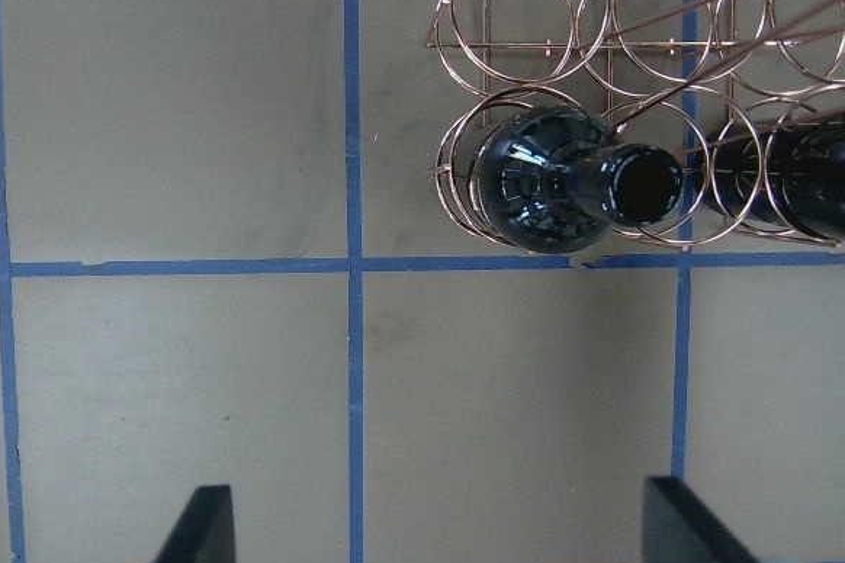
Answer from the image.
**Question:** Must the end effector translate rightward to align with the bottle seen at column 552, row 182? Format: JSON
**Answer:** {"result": true}

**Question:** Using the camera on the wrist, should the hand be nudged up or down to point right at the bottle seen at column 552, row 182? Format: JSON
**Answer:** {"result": "up"}

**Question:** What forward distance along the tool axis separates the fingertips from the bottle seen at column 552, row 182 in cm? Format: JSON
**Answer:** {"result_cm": 13.6}

